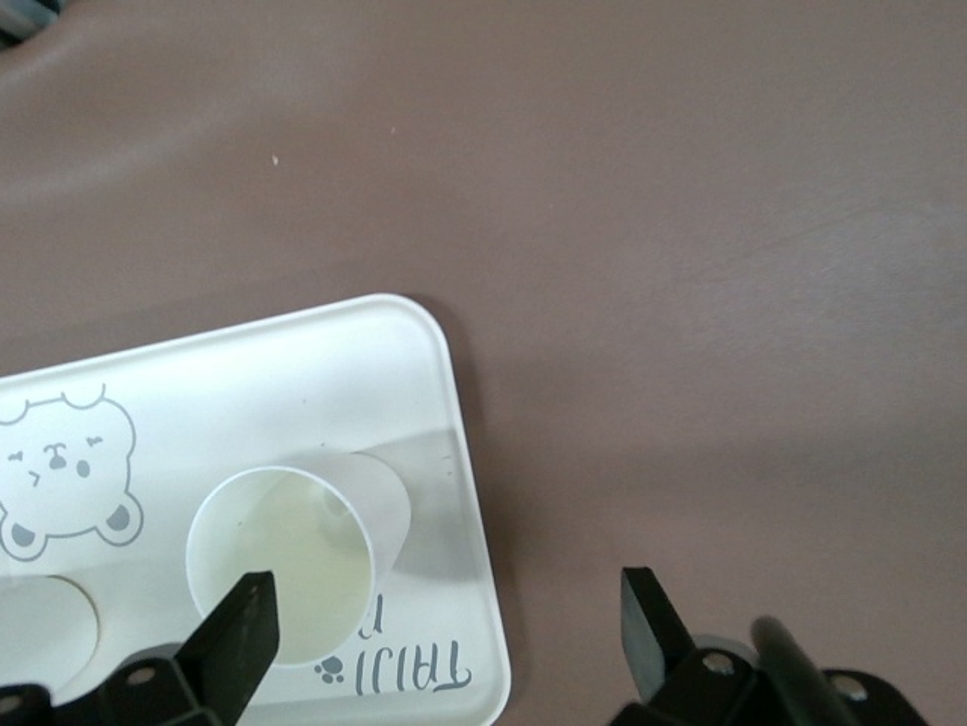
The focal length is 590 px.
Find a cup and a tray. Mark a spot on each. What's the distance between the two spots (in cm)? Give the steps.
Cup: pixel (318, 521), depth ≈ 30.3 cm
Tray: pixel (142, 430), depth ≈ 31.9 cm
Gap across the image ≈ 11.1 cm
Depth gap = 31.9 − 30.3 = 1.6 cm
Straight-line distance = √(gap across the image² + depth gap²) = √(11.1² + 1.6²) = 11.2 cm
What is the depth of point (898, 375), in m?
0.26
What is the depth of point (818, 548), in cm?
26.6
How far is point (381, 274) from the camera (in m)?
0.30
